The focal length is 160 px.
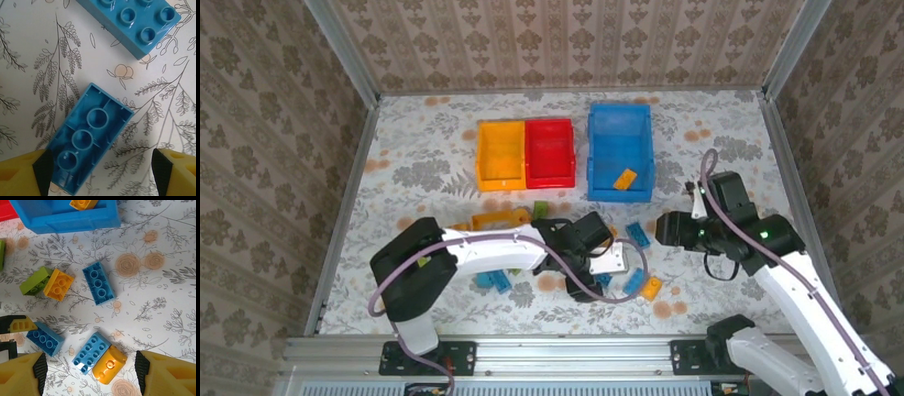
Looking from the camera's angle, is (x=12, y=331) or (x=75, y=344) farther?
(x=75, y=344)

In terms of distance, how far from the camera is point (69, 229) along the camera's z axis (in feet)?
0.856

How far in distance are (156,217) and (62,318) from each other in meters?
0.229

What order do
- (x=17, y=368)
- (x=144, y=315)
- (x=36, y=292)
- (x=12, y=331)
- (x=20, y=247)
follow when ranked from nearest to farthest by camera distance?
(x=17, y=368)
(x=12, y=331)
(x=144, y=315)
(x=36, y=292)
(x=20, y=247)

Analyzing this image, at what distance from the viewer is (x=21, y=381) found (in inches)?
2.38

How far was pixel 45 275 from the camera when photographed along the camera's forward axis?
0.876ft

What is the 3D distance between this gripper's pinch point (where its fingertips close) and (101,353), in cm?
16.3

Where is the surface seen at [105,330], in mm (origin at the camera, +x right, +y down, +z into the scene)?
(12, 54, 267)

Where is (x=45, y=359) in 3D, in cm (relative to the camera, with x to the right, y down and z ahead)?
(-3.1, 3.6, 9.0)

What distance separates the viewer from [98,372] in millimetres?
238

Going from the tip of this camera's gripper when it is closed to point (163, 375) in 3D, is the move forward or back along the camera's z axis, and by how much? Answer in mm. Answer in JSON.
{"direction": "back", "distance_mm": 29}

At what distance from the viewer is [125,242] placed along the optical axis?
0.862ft

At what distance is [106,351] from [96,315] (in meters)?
0.060

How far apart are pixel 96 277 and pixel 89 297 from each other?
0.043 metres

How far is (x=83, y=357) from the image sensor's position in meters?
0.251

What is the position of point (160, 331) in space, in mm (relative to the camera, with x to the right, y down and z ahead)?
(93, 50, 243)

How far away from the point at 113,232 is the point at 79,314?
15.2 cm

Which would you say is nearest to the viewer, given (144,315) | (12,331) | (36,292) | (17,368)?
(17,368)

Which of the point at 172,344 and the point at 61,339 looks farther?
the point at 61,339

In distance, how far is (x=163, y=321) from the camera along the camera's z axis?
242mm

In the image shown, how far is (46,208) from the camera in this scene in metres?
0.284

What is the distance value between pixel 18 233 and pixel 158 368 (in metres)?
0.362

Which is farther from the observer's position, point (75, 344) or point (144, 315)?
point (75, 344)

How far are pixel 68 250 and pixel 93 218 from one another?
0.088 metres

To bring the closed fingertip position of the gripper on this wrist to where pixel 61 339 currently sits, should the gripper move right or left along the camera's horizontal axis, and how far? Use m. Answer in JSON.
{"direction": "left", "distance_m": 0.060}

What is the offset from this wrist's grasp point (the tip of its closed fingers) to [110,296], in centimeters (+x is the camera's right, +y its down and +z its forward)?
(2.3, -3.8, 16.1)

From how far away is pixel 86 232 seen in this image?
28.2 cm
